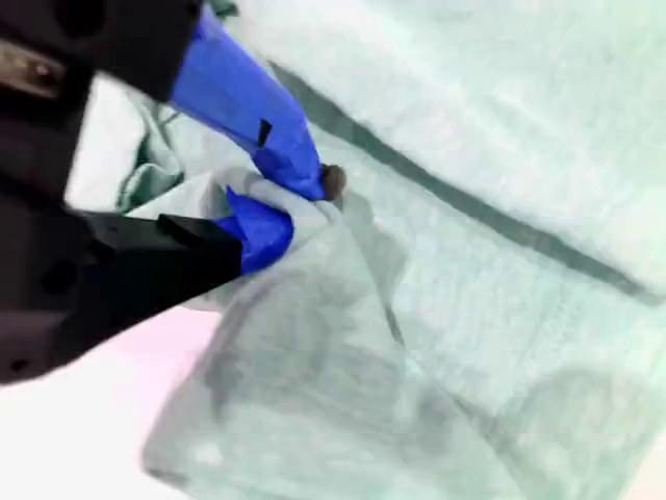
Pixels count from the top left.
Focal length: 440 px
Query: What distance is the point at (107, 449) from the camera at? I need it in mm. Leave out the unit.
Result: 166
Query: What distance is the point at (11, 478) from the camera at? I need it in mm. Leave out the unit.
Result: 192
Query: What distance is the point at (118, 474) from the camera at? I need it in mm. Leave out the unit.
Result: 160
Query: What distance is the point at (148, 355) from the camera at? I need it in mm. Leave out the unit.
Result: 166
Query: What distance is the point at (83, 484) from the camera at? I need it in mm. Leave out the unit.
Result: 168
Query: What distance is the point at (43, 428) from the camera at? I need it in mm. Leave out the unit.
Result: 189
